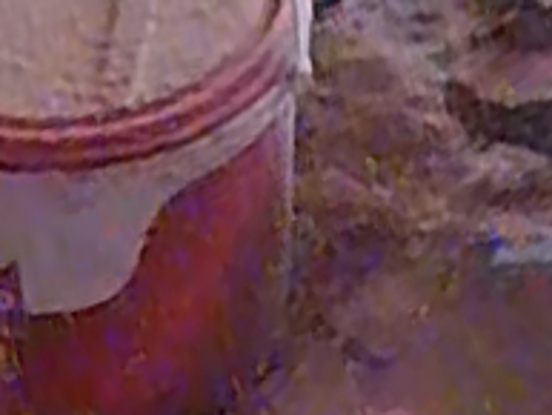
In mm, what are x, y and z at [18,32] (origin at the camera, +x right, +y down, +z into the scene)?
(-94, -64, 592)

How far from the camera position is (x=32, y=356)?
25.18 inches

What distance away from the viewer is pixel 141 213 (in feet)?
1.948

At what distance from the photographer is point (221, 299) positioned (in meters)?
0.650

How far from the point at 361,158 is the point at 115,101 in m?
0.242

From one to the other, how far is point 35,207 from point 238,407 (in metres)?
0.146

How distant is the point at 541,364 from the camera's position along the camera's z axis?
0.703 m

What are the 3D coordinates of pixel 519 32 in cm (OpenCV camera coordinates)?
(10.1, -7.3, 68.2)

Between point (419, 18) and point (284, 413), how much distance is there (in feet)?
0.884

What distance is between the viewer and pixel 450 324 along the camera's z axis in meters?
0.725

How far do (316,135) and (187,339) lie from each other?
182 millimetres

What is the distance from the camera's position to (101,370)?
25.54 inches

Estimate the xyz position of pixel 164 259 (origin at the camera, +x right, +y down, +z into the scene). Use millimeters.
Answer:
(-42, 19, 615)

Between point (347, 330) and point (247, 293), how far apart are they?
0.249ft

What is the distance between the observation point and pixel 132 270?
0.613 meters

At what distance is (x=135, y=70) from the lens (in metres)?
0.576

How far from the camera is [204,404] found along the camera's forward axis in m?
0.677
